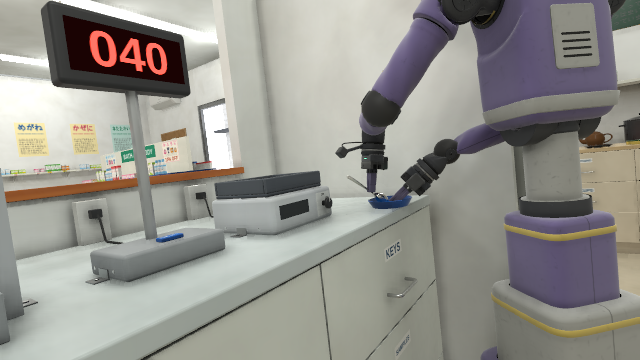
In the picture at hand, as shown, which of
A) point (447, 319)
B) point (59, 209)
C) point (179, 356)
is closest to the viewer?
point (179, 356)

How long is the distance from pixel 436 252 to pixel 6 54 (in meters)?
6.44

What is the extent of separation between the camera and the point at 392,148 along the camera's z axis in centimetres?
116.7

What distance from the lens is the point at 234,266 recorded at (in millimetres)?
515

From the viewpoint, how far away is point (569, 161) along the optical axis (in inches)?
24.73

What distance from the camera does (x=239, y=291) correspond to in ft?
1.43

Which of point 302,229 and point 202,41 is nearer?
point 302,229

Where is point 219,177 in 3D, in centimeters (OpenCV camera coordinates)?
(-36.5, -0.9, 123.9)

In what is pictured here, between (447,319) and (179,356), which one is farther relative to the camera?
(447,319)

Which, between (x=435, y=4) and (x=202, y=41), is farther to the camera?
(x=202, y=41)

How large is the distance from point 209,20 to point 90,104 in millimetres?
3765

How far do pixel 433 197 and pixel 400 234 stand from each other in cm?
29.1

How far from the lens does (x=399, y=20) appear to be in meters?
1.10

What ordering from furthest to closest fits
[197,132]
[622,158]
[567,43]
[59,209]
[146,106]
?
[146,106]
[197,132]
[622,158]
[59,209]
[567,43]

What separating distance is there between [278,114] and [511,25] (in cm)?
97.8

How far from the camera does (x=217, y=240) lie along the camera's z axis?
2.024 ft

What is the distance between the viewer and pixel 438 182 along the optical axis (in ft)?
3.58

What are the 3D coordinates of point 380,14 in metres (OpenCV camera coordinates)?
(0.202, -0.553, 1.139)

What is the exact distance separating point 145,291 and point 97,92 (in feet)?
25.65

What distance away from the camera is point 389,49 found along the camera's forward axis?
1.14 meters

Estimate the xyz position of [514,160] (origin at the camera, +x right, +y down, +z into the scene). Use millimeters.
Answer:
(578, -58, 1014)

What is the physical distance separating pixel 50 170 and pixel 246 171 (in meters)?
6.33

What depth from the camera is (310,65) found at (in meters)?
1.32
